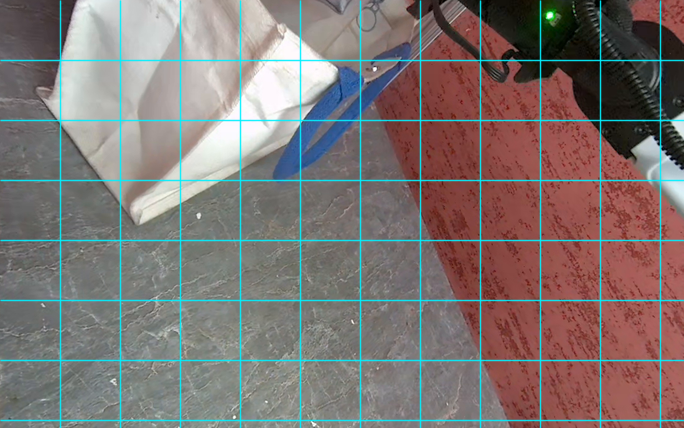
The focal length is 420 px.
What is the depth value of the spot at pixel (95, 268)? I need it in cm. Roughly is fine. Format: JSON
{"result_cm": 36}
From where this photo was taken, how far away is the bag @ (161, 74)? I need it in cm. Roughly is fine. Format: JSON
{"result_cm": 35}
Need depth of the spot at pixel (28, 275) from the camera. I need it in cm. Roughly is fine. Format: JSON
{"result_cm": 33}
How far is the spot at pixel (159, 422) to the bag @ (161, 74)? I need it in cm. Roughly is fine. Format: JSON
{"result_cm": 27}
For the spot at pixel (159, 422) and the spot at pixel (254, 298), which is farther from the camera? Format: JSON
{"result": "spot at pixel (254, 298)"}
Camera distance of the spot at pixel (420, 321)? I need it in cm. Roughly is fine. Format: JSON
{"result_cm": 64}
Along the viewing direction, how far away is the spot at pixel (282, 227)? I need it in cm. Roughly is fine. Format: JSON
{"result_cm": 54}
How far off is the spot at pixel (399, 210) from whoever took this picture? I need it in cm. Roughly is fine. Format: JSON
{"result_cm": 74}
